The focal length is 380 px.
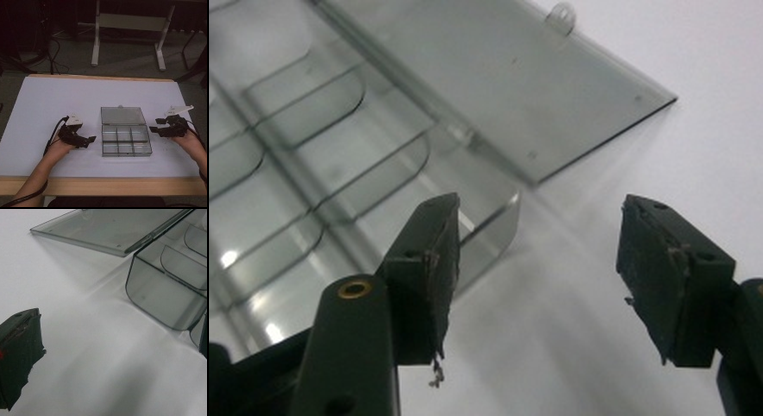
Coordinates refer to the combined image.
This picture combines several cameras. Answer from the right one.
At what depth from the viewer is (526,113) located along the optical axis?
21.1 cm

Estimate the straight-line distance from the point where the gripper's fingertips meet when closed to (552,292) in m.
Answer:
0.062

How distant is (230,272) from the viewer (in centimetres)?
17.3

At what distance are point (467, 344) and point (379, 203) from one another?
7.9cm

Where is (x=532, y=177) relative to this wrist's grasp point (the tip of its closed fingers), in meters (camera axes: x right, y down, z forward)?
(0.010, -0.022, 0.080)

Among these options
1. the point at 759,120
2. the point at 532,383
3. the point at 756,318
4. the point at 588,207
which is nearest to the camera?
the point at 756,318

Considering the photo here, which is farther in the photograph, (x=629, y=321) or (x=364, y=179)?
(x=364, y=179)

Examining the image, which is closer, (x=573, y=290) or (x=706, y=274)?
(x=706, y=274)

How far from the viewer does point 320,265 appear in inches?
6.80

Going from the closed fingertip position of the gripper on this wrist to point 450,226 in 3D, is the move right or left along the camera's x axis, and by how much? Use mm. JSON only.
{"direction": "left", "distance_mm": 22}

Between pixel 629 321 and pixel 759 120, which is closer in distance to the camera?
pixel 629 321

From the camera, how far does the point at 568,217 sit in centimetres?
18.0

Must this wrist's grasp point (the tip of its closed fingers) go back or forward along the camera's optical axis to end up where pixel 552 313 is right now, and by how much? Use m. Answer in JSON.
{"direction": "forward", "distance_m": 0.048}

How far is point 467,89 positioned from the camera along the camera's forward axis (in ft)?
0.726

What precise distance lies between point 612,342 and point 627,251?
0.239 ft

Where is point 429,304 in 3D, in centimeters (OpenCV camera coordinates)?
(-1.1, 1.9, 7.4)

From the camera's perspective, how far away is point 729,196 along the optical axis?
0.182 meters

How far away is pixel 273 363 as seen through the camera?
0.064 m

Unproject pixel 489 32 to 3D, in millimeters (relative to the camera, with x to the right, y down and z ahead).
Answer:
(2, -115, 245)

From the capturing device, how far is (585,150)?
198 mm

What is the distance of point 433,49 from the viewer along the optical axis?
23.9 cm

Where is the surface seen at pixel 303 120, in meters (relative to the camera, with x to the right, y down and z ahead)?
(-0.101, -0.049, 0.213)

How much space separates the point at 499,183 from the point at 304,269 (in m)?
0.098

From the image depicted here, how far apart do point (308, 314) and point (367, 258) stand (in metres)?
0.033

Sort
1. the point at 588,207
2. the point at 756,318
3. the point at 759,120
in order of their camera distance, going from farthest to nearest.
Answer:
the point at 759,120, the point at 588,207, the point at 756,318

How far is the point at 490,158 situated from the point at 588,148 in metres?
0.053

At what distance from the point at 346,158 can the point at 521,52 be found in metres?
0.124
